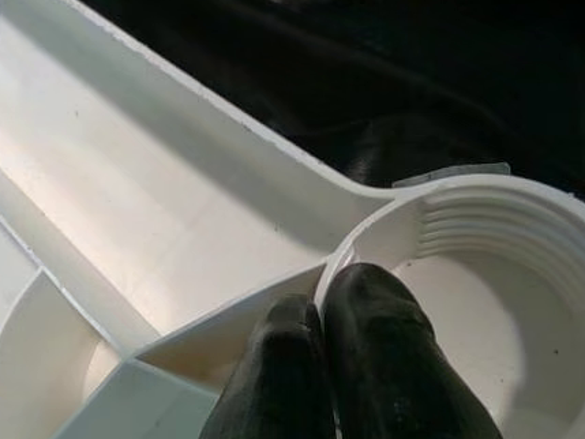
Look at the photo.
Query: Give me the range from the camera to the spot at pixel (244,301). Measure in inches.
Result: 4.2 inches
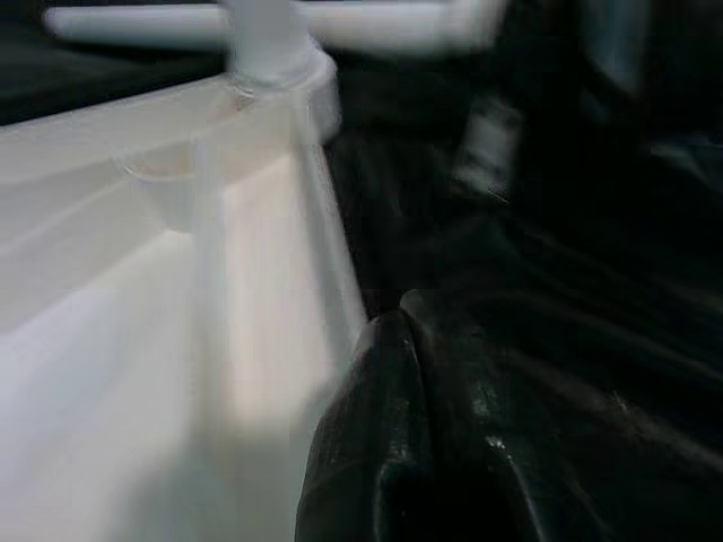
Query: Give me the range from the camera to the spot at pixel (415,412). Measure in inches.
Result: 2.5 inches
